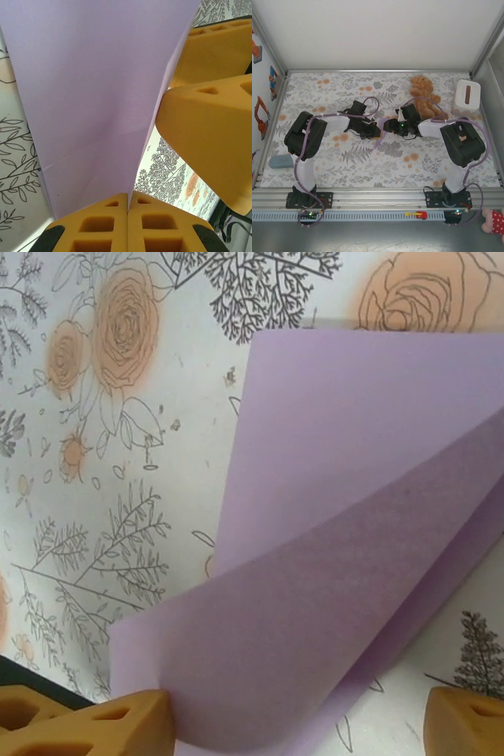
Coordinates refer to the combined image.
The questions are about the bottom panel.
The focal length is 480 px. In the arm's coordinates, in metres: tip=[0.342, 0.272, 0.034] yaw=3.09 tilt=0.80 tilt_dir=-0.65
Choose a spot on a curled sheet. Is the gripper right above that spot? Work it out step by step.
Curled sheet: at (392, 493)
Spot straight below the gripper: (299, 713)
Error right in the image ≈ 0.021 m
Error up in the image ≈ 0.042 m
Image right, in the arm's axes = (cos(yaw), sin(yaw)) = (cos(3.09), sin(3.09)) = (-0.999, 0.052)
Image up, in the arm's axes = (-sin(yaw), cos(yaw)) = (-0.052, -0.999)
Move = error right * image right + error up * image up = 0.021 * (-0.999, 0.052) + 0.042 * (-0.052, -0.999) = (-0.023, -0.041) m
New position = tip + move = (0.342, 0.272) + (-0.023, -0.041) = (0.319, 0.231) m
Length of the move = sqrt((-0.023)^2 + (-0.041)^2) = 0.047 m
Lined up (within 0.02 m)? 0.047 >= 0.02, so no
